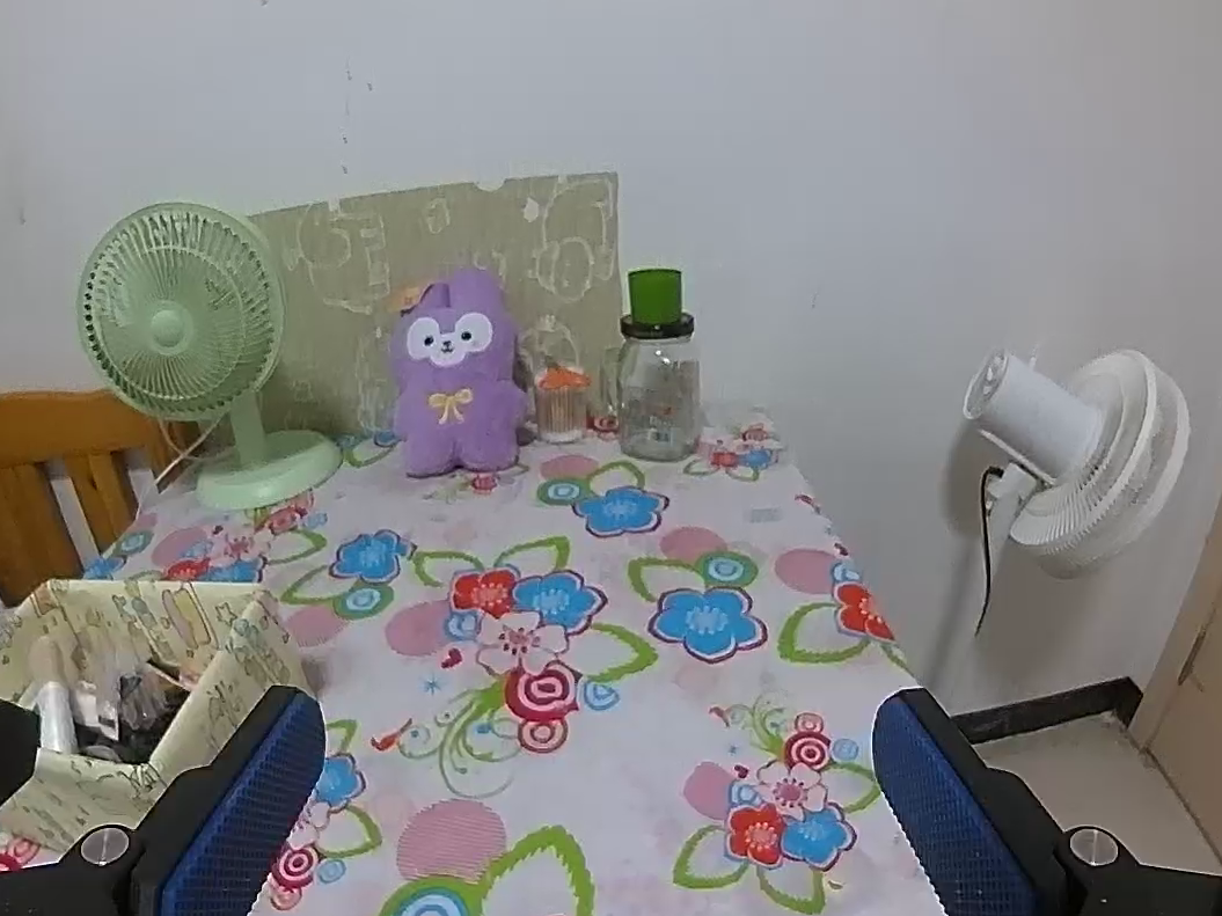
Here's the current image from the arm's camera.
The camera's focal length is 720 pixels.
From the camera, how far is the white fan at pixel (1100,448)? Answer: As far as I can tell, the white fan at pixel (1100,448) is 64.8 cm from the camera.
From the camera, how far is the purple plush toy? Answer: As far as I can tell, the purple plush toy is 71.0 cm from the camera.
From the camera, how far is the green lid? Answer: As far as I can tell, the green lid is 64.8 cm from the camera.
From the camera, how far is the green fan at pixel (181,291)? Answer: As far as I can tell, the green fan at pixel (181,291) is 54.0 cm from the camera.
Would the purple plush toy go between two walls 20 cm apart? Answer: Yes.
